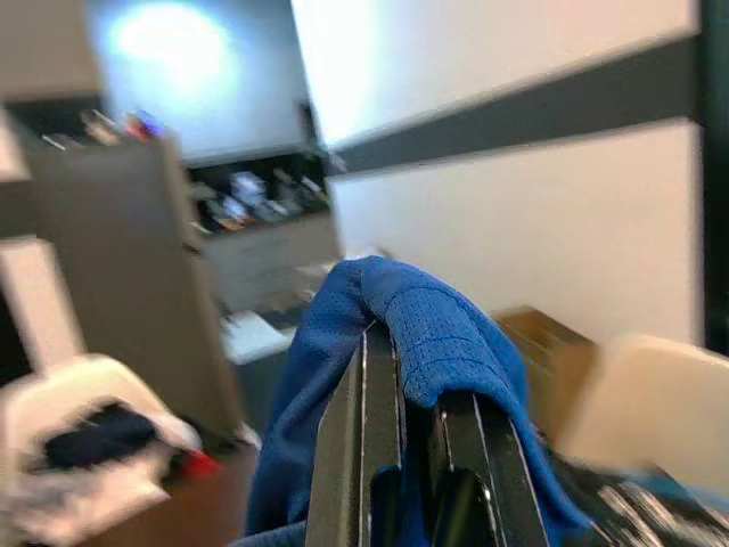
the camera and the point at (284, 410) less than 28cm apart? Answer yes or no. yes
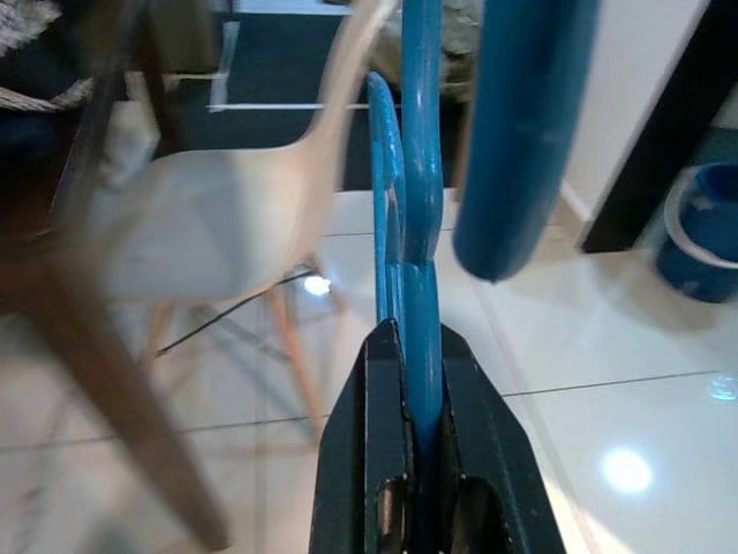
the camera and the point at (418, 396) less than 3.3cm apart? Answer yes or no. no
